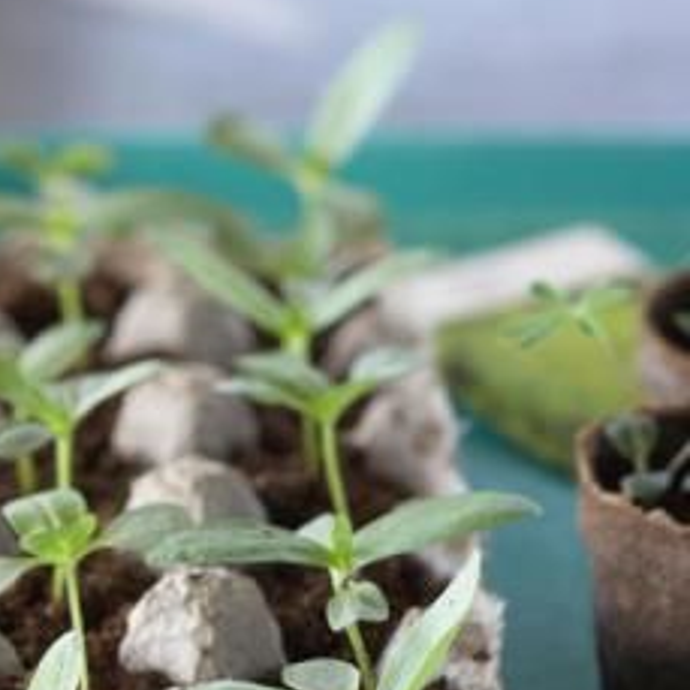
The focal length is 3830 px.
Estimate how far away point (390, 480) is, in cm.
79.9
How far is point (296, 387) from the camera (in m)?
0.772
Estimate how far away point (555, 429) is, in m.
0.857
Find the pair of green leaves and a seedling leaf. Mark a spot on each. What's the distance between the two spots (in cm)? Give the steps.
Pair of green leaves: at (348, 543), depth ~ 70.6 cm
Seedling leaf: at (438, 522), depth ~ 70.5 cm
Gap across the image ~ 1.7 cm
Depth gap = 70.6 - 70.5 = 0.1 cm
Straight-line distance = sqrt(gap across the image**2 + depth gap**2) = sqrt(1.7**2 + 0.1**2) = 1.7 cm
